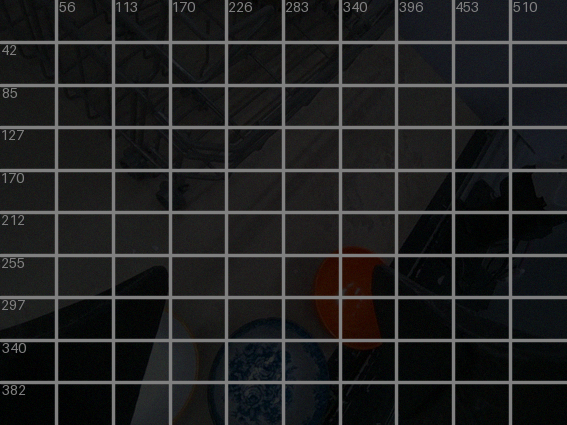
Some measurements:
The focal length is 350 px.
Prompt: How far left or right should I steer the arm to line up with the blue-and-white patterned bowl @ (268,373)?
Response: left: 13 millimetres

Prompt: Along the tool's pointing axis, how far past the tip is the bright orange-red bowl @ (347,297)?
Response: 124 millimetres

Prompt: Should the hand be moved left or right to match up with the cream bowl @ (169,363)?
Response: left

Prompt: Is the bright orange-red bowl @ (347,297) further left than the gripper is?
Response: no

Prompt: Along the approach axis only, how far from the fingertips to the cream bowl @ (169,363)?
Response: 32 millimetres

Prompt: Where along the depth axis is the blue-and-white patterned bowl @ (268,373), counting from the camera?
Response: 363 millimetres

